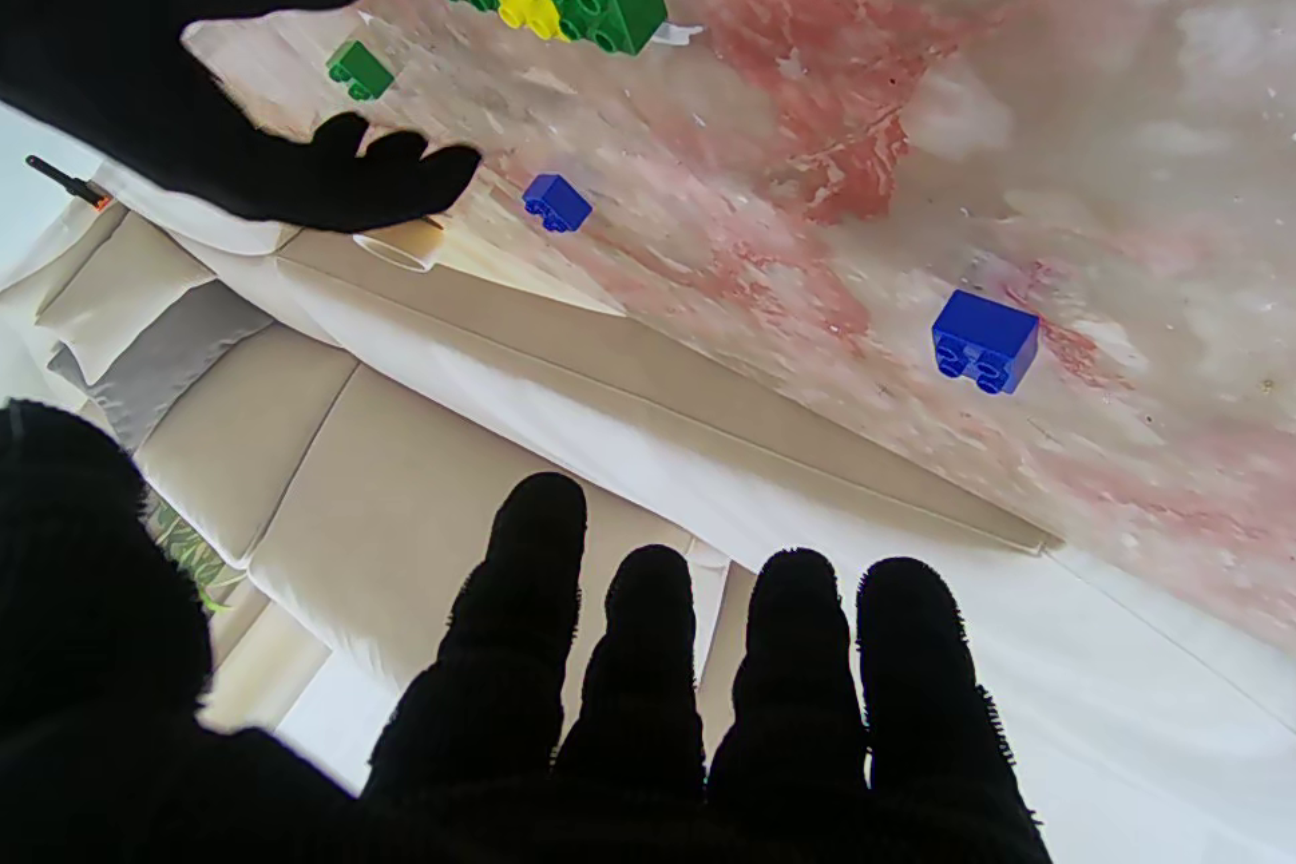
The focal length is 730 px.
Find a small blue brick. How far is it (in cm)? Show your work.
Pixel: (985, 331)
Edge pixels: (933, 327), (1031, 360)
Apparent span = sqrt((1031 - 933)^2 + (360 - 327)^2) = 103 px
Physical span: about 3.6 cm
Distance from the camera = focal length * physical span / apparent span = 730 * 3.6 / 103 = 25.5 cm
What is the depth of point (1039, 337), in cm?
27.1
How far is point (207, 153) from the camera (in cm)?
24.4
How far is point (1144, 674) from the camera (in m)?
0.402
